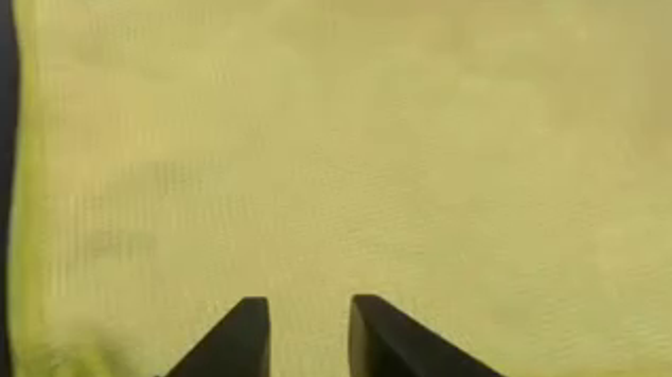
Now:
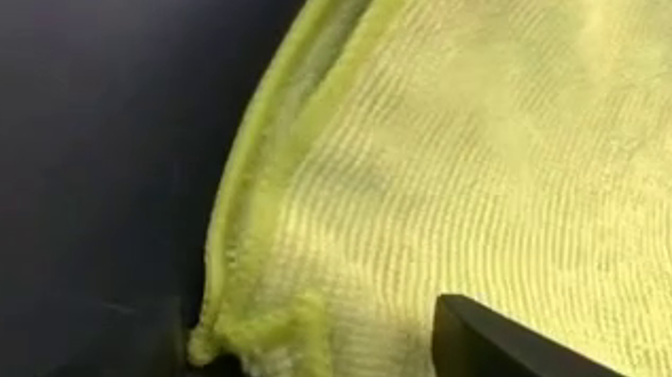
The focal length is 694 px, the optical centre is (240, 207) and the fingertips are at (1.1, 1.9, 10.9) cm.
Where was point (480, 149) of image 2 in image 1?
[210, 177]
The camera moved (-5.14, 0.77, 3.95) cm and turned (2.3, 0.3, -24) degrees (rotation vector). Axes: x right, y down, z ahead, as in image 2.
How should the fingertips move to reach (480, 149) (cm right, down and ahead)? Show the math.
In image 1: (210, 177)
Lens distortion: small
With the camera's turn undone = (210, 177) rotated by (-2.3, -0.3, 24) degrees = (216, 194)
Disparity in x = 216 - 480 = -264 px
Pixels from centre = 216 - 240 = -24 px
Depth = (focal length × move right - pixels from centre × move ahead) / disparity = (694 × (-5.14) - (-24) × 3.95) / (-264) = (-3567.16 - (-94.8)) / (-264) = -3472.36 / (-264) = 13.2 cm
Right of the camera = (x - centre x) × depth / focal length = (480 - 240) × 13.2 / 694 = 4.6 cm
Down from the camera = (y - centre y) × depth / focal length = (149 - 207) × 13.2 / 694 = -1.1 cm
From the fingertips = (right, down, depth) - fingertips = (4.6, -1.1, 13.2) - (1.1, 1.9, 10.9) = (3.5, -3.0, 2.3) cm
Between the fingers? no
